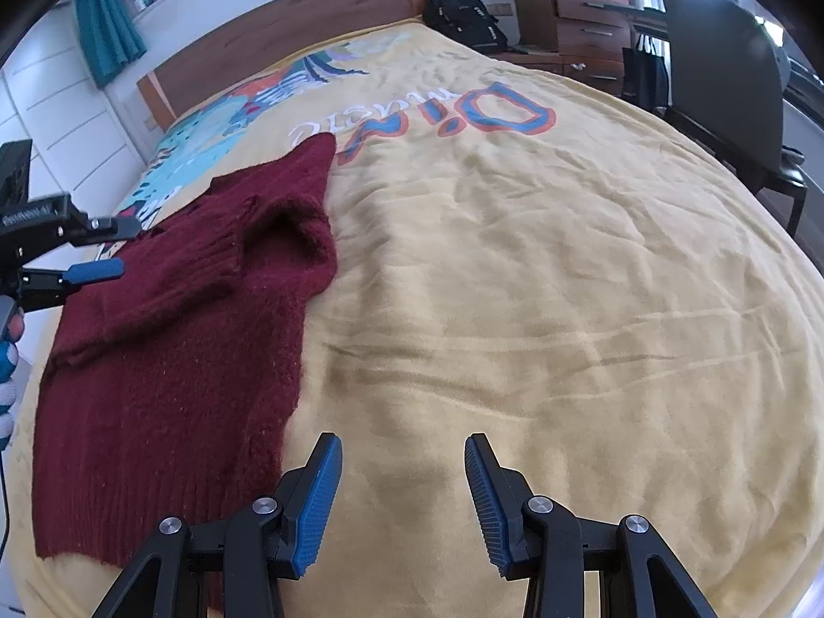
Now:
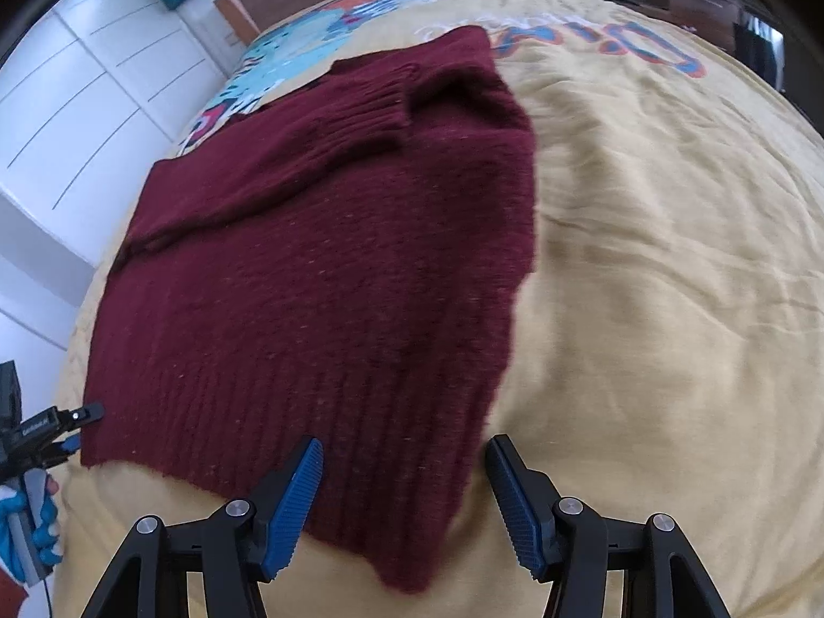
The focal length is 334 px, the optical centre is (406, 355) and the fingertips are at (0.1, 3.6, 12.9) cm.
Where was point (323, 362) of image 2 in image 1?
[184, 478]
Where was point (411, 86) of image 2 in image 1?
[245, 227]
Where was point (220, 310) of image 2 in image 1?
[123, 433]
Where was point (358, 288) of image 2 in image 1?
[198, 423]
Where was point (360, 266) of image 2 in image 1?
[199, 406]
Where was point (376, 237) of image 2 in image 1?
[208, 382]
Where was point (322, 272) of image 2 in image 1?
[181, 409]
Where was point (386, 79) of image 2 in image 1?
[232, 216]
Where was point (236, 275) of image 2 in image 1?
[132, 405]
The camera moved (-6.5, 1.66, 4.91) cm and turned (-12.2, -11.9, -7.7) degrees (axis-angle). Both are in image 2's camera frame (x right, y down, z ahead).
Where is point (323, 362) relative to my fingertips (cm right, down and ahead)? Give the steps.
Match in image 1: (184, 478)
Lens distortion: too large to triangulate
Depth ≈ 13.6 cm
Right of the camera = (x - centre x) × depth / focal length = (323 - 406) × 13.6 / 334 = -3.4 cm
Down from the camera = (y - centre y) × depth / focal length = (362 - 355) × 13.6 / 334 = 0.3 cm
From the fingertips = (right, down, depth) - fingertips = (-3.4, 0.3, 13.6) - (0.1, 3.6, 12.9) = (-3.5, -3.3, 0.7) cm
Would closing now pinch that exact spot? no
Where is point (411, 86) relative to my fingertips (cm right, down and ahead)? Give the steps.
Match in image 1: (245, 227)
Lens distortion: too large to triangulate
Depth ≈ 17.2 cm
Right of the camera ≈ 0.3 cm
Down from the camera ≈ -18.2 cm
From the fingertips = (right, down, depth) - fingertips = (0.3, -18.2, 17.2) - (0.1, 3.6, 12.9) = (0.2, -21.8, 4.3) cm
Would closing now pinch that exact spot? no
